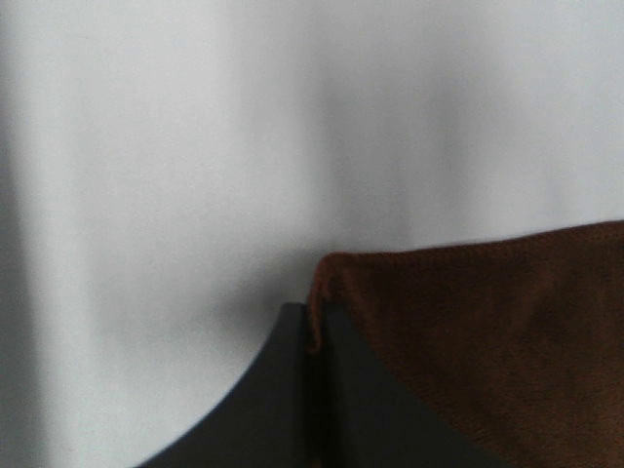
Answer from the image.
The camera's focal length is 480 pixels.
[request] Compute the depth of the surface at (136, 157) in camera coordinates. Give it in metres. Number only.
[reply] 0.160
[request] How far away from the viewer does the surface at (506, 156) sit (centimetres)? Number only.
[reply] 16.0
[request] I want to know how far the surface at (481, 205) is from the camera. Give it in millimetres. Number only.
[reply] 160
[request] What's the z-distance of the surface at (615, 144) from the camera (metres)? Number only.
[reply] 0.159
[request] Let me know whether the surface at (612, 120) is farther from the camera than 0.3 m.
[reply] No.
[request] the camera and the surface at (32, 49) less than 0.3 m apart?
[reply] Yes.
